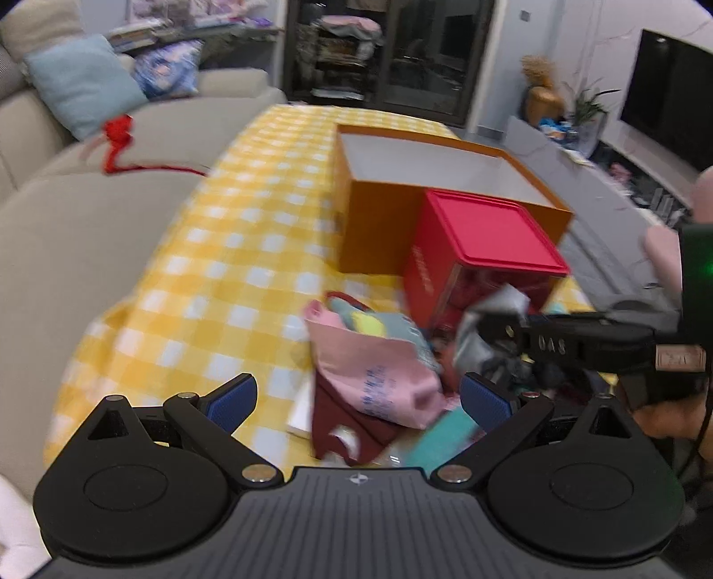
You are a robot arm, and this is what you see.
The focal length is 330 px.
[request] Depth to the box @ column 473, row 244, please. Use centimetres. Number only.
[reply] 25.3
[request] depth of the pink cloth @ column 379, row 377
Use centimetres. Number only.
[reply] 24.3
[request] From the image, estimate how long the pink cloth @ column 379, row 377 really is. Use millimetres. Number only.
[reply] 109
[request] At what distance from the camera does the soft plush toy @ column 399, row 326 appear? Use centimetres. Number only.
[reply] 26.1
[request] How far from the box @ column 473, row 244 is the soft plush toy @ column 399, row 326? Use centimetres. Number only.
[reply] 8.9
